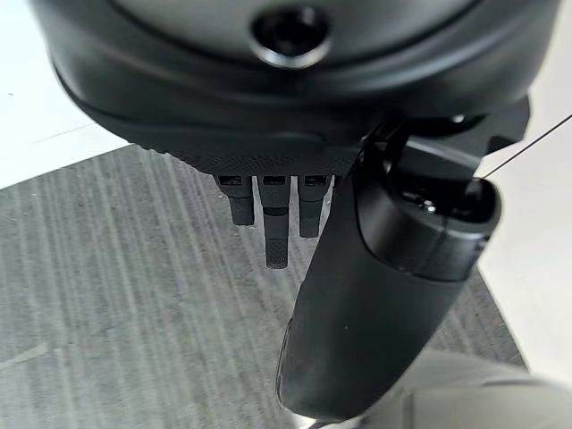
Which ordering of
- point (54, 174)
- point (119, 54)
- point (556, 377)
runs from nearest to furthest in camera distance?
1. point (119, 54)
2. point (556, 377)
3. point (54, 174)

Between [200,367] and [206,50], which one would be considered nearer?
[206,50]

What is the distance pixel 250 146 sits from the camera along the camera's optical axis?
2.55 inches

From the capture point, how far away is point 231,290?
543 mm

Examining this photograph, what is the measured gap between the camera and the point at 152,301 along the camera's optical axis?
1.738ft

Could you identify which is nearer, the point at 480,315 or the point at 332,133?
the point at 332,133

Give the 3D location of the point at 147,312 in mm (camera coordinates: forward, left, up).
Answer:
(524, 295, -171)

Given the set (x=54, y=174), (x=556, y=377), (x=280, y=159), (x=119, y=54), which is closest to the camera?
(x=119, y=54)

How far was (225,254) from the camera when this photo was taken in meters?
0.560

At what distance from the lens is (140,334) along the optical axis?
0.513 metres

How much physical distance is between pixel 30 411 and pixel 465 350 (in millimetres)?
824

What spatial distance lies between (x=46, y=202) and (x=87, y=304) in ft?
0.796

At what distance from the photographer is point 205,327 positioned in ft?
1.714

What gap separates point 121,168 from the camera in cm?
59.8

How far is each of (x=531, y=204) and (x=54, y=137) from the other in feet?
2.883

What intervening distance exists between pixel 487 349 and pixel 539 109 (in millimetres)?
445

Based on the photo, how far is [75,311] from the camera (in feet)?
1.700

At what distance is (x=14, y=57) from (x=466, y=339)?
913 mm

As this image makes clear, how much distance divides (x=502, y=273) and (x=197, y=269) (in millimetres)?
609

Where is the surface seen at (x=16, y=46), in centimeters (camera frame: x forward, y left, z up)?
(37.7, 41.0, 25.8)

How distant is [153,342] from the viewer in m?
0.511

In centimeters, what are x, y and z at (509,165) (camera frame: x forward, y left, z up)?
(45.0, -35.1, 9.8)

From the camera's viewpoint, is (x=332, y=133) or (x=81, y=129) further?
(x=81, y=129)
